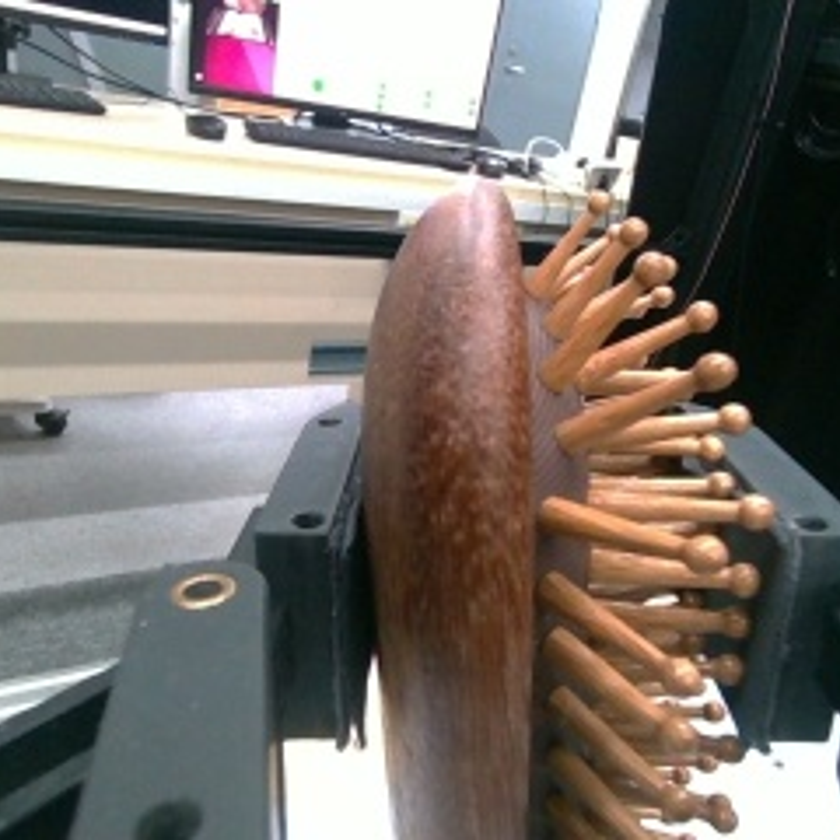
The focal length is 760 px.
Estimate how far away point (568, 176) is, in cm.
158.2
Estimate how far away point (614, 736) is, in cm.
8.3
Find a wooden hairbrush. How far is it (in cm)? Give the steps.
Position in the image: (582, 435)
Endpoints: (365, 509), (771, 509)
Apparent size = 771 - 365 = 406 px
Actual size: about 4.5 cm
Distance = focal length * actual size / apparent size = 760 * 4.5 / 406 = 8.4 cm
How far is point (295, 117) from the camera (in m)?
1.52
